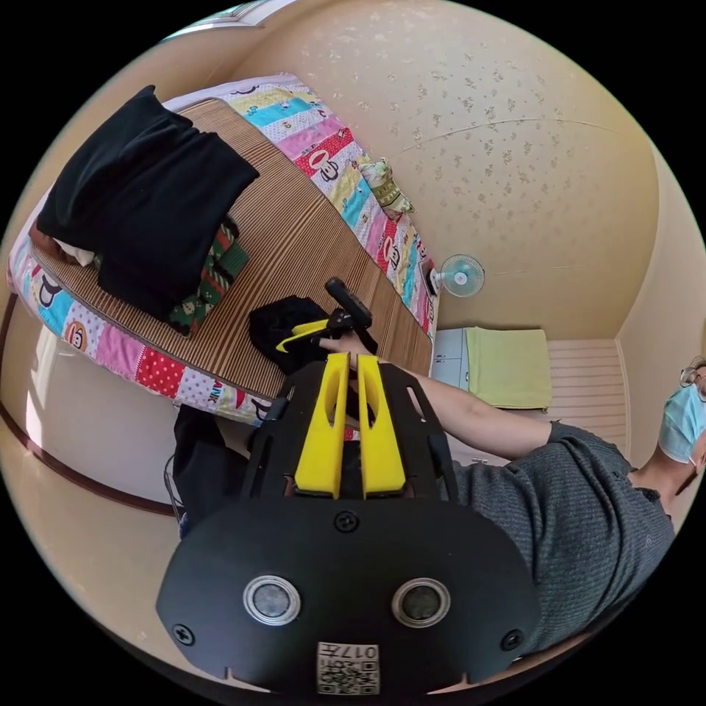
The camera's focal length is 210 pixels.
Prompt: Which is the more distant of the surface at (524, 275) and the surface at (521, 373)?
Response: the surface at (521, 373)

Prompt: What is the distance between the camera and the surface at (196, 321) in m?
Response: 0.39 metres

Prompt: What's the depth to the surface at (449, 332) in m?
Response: 2.58 metres

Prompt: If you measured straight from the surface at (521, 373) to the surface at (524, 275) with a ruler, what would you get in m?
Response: 1.15 metres

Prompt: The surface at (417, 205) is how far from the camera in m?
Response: 1.29 metres

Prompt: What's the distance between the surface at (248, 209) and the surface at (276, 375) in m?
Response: 0.52 metres

